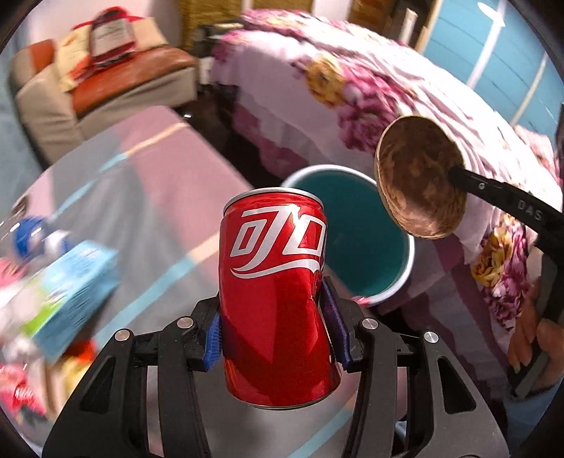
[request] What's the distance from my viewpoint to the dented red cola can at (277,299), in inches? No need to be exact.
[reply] 3 inches
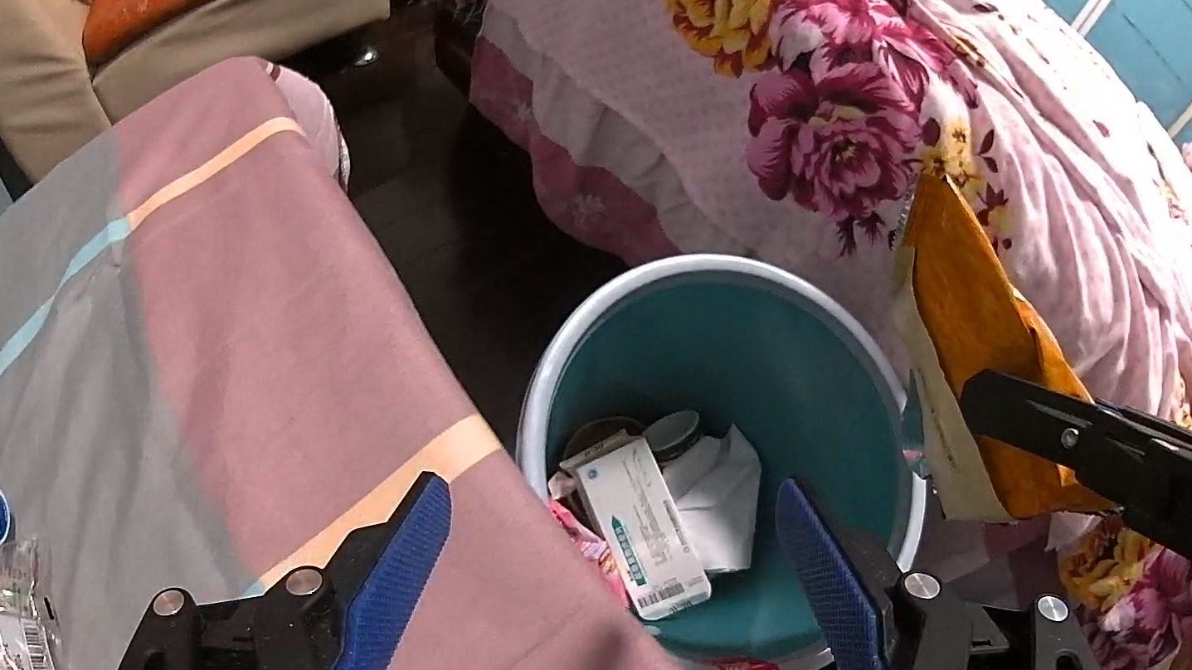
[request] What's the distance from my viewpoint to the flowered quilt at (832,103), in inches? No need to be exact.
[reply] 10 inches
